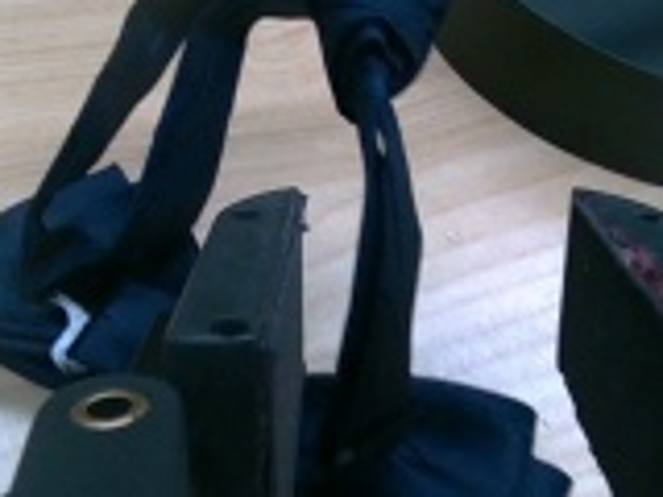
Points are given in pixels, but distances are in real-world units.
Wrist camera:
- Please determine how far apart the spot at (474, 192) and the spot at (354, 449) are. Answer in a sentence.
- The spot at (474, 192) and the spot at (354, 449) sit about 88 mm from each other.
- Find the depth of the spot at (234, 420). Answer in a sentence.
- Along the camera's viewing axis, the spot at (234, 420) is 75 mm out.
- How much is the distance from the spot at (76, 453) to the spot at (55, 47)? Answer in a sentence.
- The actual distance between the spot at (76, 453) and the spot at (55, 47) is close to 166 mm.
